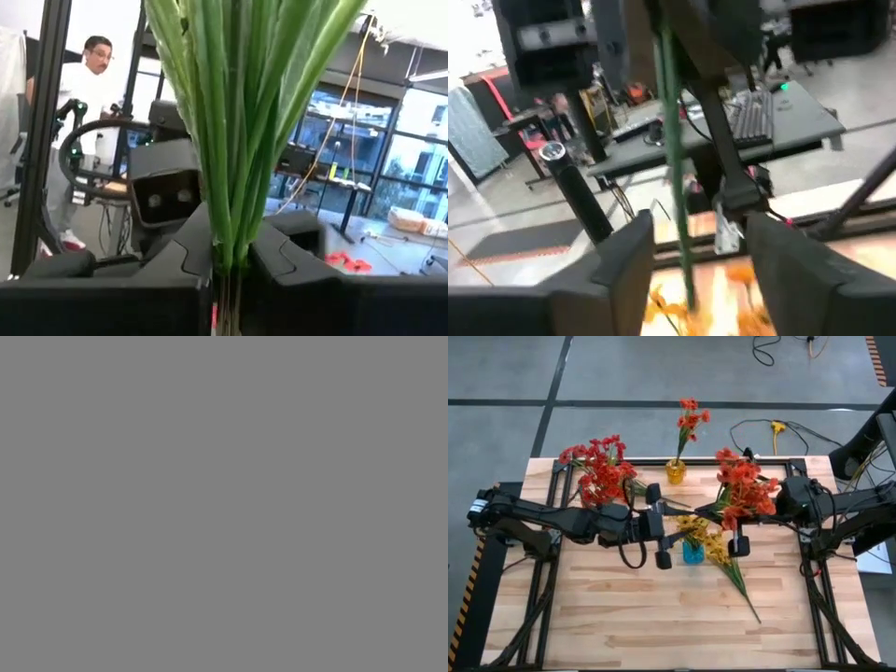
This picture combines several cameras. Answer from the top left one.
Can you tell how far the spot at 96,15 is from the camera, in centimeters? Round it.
323 cm
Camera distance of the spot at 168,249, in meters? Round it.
0.07 m
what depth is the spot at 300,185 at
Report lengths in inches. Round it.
169 in
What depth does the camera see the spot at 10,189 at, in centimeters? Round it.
315 cm
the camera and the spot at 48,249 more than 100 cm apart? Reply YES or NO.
NO
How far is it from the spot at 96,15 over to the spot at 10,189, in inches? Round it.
86 in
